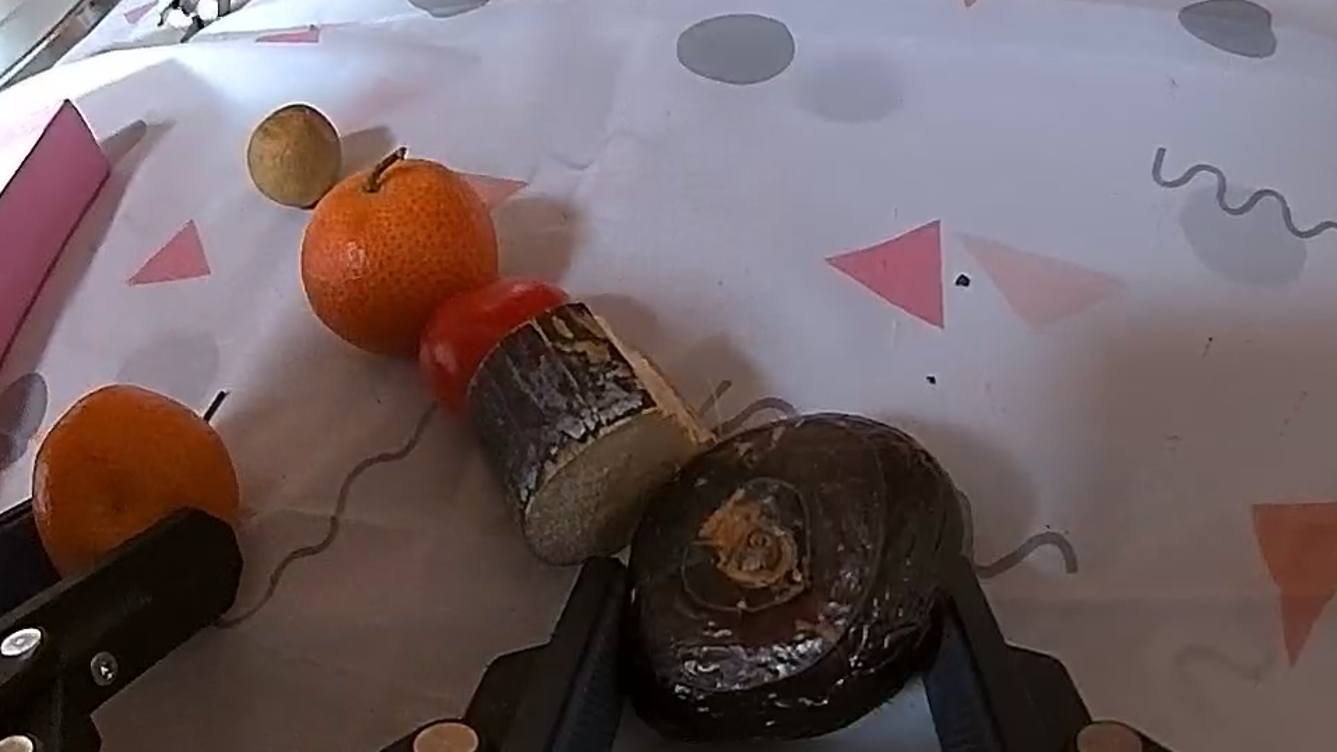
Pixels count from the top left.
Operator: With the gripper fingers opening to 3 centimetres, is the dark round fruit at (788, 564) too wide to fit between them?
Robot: yep
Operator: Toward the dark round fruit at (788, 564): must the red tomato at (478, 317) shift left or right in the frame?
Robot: right
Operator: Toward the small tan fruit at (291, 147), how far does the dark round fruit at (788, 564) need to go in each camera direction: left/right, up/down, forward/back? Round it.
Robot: left: 12 centimetres, up: 8 centimetres, forward: 8 centimetres
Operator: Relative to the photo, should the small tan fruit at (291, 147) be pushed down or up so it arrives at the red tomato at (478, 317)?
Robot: down
